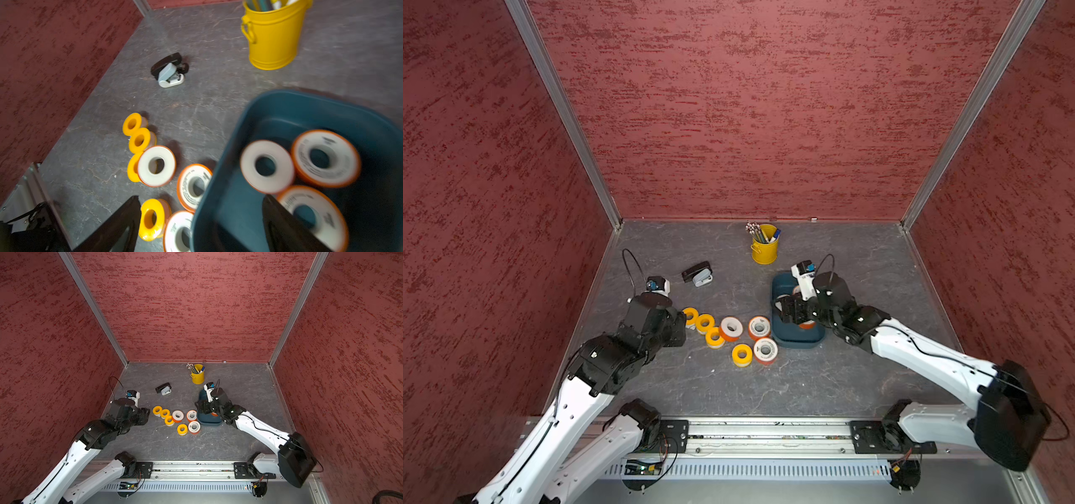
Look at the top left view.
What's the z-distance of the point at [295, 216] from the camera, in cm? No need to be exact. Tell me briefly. From the lens, the point at [295, 216] is about 19 centimetres away.
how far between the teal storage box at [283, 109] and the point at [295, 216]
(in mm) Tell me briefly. Straight-line distance, the teal storage box at [283, 109] to the point at [295, 216]: 141 millimetres.
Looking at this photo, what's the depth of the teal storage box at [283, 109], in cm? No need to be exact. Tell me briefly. Looking through the camera, the teal storage box at [283, 109] is about 22 centimetres away.
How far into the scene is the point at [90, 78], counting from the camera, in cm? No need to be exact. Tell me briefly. The distance from the camera to the point at [90, 78] is 57 centimetres.
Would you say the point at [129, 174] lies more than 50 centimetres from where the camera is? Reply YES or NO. NO.
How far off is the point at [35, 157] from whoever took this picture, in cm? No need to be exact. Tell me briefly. From where the picture was taken, the point at [35, 157] is about 50 centimetres away.
